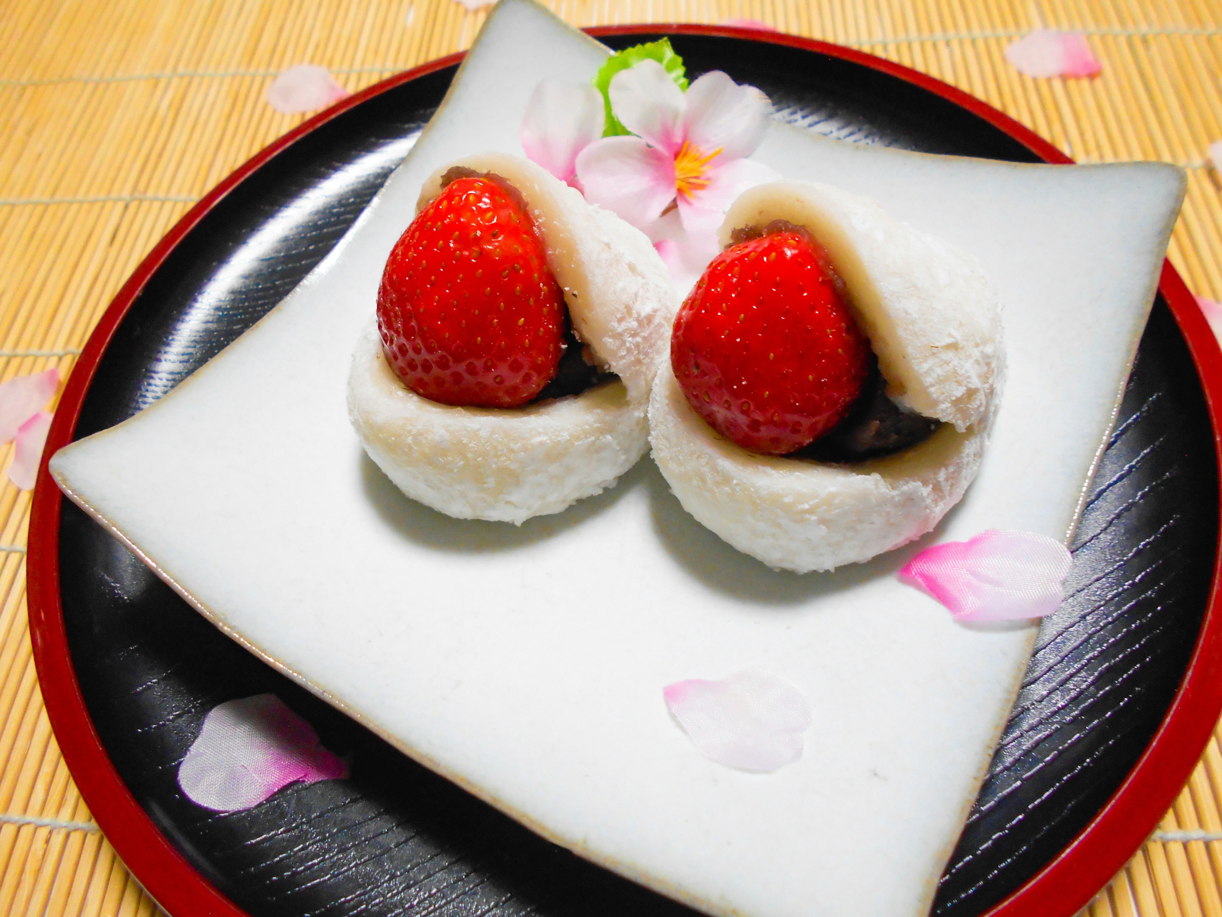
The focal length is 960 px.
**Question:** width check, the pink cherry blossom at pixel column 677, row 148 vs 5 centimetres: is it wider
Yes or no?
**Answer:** No

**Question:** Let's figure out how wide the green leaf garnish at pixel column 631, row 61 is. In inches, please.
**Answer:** My estimate is 0.7 inches.

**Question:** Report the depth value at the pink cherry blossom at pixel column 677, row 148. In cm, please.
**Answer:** I'd say 19.0 centimetres.

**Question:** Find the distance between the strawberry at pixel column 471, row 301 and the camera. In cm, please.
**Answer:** I'd say 14.1 centimetres.

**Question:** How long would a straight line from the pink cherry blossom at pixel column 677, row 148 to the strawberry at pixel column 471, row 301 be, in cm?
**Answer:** My estimate is 7.1 centimetres.

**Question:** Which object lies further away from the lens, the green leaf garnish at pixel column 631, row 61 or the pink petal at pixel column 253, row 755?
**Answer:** The green leaf garnish is the more distant one.

